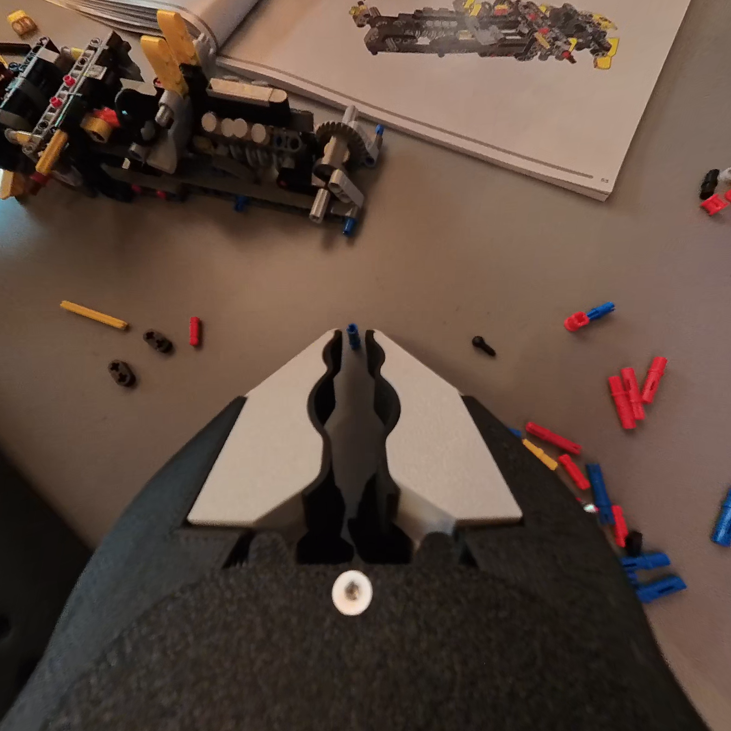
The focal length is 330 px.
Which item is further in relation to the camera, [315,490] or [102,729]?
[315,490]

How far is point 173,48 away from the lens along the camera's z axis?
5.86 inches

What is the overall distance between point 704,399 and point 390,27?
0.931ft

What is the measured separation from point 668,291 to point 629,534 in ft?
0.388

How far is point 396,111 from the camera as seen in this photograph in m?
0.202

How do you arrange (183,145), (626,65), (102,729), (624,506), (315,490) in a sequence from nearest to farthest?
(102,729), (315,490), (624,506), (183,145), (626,65)

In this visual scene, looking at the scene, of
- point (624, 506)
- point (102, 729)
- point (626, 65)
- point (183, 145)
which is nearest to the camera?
point (102, 729)

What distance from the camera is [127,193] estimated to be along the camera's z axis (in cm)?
19.1

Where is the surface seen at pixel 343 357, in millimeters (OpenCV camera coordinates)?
(-11, -4, 165)

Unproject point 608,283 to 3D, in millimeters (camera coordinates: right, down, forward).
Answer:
(123, -41, 169)

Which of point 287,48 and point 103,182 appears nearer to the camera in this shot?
point 103,182

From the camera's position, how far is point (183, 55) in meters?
0.151

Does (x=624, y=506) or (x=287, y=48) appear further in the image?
(x=287, y=48)

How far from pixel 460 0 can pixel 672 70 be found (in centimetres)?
14.0

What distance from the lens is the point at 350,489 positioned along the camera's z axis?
0.148m

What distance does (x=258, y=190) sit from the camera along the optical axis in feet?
0.599

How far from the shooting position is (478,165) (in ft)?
0.628

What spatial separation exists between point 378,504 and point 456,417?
7.7cm

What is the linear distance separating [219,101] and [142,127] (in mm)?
46

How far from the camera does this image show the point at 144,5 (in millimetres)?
214

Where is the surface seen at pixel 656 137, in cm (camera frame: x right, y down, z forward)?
(16.5, -12.9, 19.1)

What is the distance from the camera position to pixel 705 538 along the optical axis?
0.137m

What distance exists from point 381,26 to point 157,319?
0.785 ft
